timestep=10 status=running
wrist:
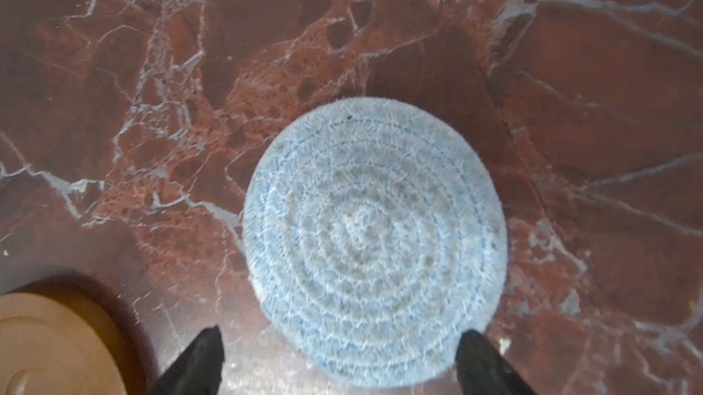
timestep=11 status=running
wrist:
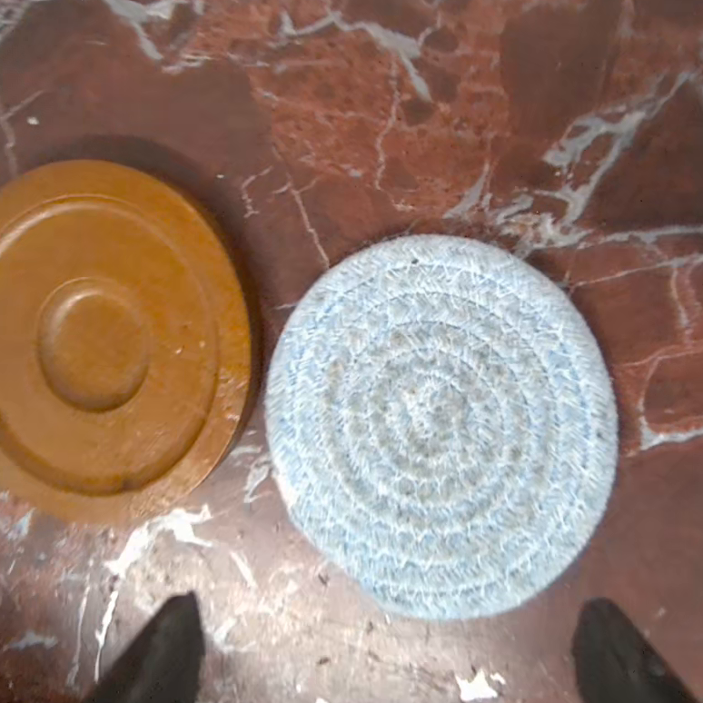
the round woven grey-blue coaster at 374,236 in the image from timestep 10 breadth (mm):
106
